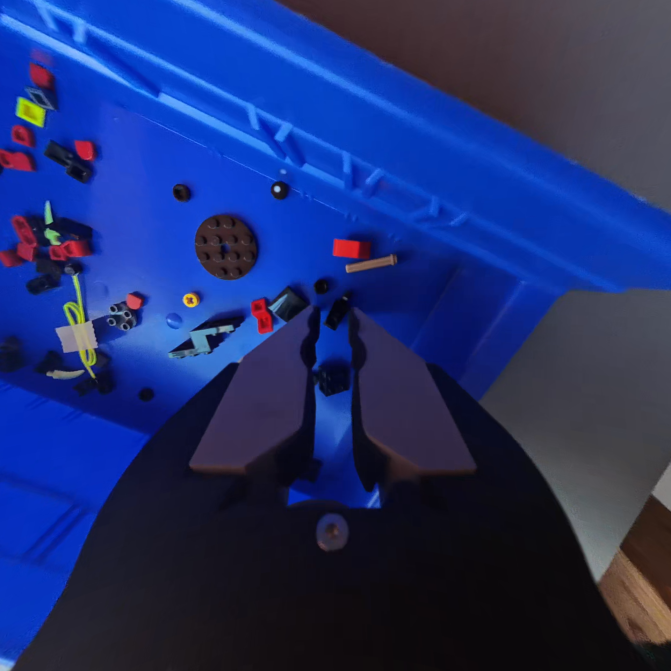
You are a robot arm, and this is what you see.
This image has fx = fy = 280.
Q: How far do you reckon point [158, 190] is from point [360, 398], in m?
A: 0.143 m.
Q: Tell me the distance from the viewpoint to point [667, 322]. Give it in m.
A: 0.148 m.
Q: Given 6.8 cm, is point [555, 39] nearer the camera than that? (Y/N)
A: N.
